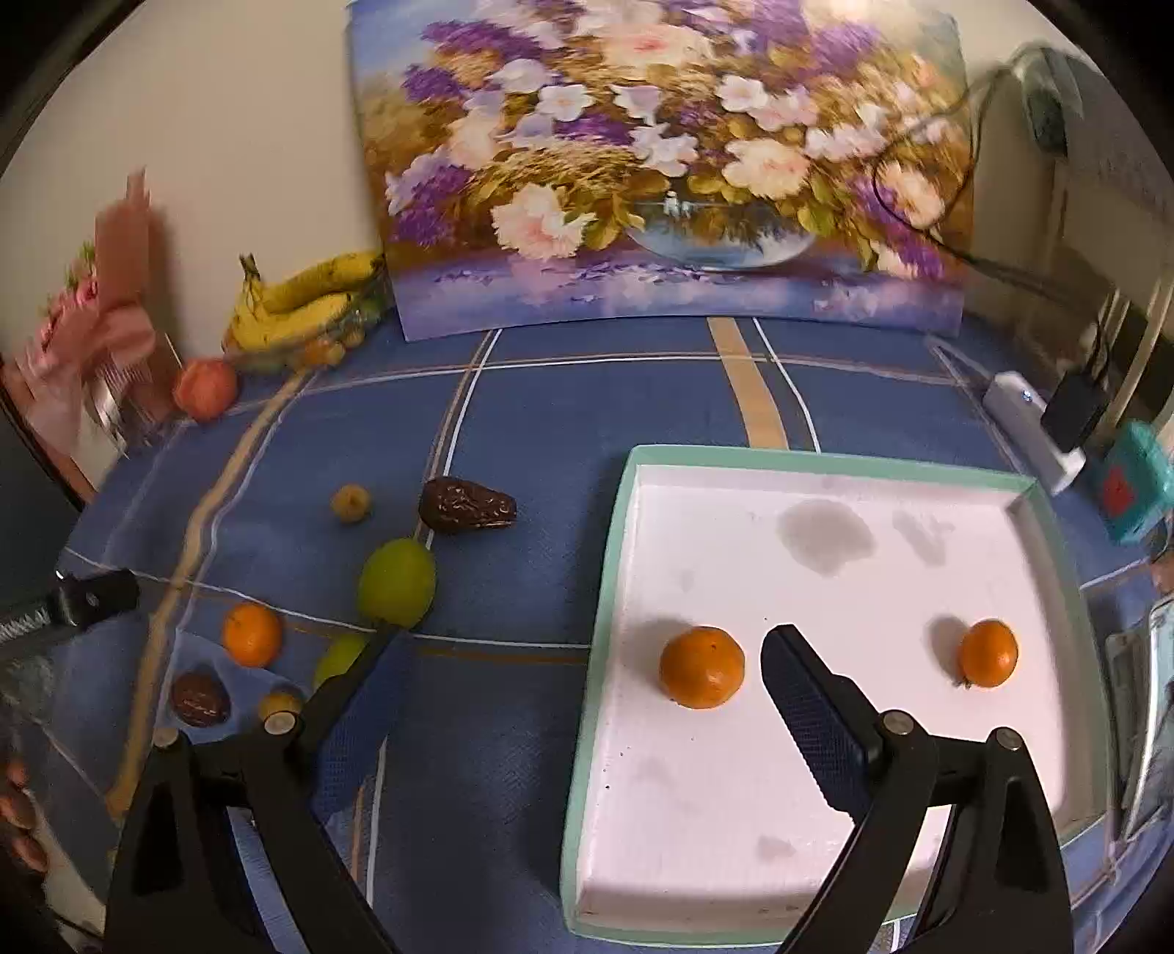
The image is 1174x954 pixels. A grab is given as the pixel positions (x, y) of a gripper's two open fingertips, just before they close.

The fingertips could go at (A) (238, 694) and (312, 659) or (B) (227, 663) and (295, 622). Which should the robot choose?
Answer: B

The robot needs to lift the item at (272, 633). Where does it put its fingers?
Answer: [[240, 685], [282, 600]]

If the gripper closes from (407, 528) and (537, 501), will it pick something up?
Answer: Yes

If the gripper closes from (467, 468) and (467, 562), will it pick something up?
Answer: Yes

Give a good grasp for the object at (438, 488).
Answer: [[462, 549], [478, 479]]

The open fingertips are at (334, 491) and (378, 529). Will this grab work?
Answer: Yes

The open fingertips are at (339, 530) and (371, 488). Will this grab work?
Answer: Yes

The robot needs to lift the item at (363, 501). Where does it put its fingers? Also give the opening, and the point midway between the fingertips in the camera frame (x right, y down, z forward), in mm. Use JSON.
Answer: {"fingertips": [[320, 536], [389, 479]], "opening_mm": 61, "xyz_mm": [-151, 3, 267]}

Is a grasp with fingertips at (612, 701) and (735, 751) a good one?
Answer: No

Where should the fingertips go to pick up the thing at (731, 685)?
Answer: [[641, 649], [758, 701]]

